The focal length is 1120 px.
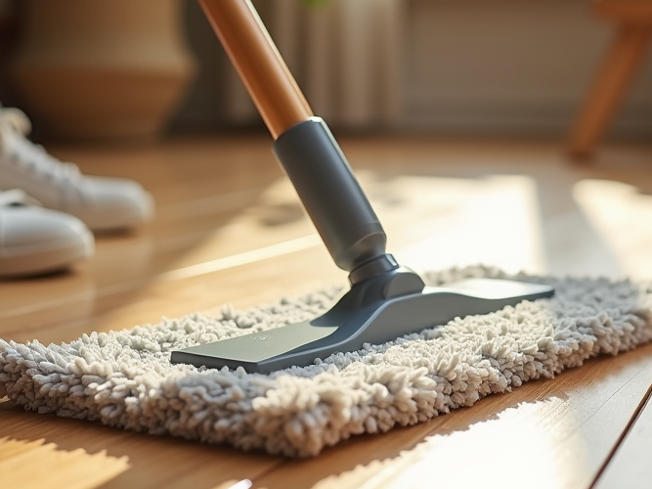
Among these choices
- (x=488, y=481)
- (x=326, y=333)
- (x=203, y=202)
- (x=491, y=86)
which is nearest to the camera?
(x=488, y=481)

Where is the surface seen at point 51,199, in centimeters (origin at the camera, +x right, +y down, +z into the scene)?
(-30, -5, 122)

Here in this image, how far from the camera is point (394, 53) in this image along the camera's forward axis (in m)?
3.11

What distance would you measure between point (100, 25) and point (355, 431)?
2.29 metres

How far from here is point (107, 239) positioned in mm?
1233

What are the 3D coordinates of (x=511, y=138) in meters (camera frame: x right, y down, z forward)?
(0.49, -0.28, 2.94)

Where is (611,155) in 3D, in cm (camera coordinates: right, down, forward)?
(61, -19, 234)

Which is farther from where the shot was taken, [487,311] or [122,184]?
[122,184]

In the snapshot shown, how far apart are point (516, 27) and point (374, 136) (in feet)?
1.71

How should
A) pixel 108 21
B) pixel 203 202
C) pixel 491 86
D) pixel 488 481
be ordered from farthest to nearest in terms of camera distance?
pixel 491 86 → pixel 108 21 → pixel 203 202 → pixel 488 481

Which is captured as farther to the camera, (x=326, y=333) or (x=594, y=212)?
(x=594, y=212)

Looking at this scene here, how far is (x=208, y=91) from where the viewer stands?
350 centimetres

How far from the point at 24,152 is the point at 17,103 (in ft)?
6.79

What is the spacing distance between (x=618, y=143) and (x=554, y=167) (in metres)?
0.77

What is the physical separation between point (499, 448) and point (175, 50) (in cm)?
240

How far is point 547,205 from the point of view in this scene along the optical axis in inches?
57.5

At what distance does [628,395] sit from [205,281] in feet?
1.46

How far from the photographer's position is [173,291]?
0.90 metres

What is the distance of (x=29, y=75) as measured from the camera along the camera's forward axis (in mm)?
2656

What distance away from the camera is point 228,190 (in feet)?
5.62

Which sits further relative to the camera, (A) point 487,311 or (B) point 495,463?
(A) point 487,311

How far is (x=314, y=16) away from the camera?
3.15 metres

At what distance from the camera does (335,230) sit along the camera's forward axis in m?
0.63
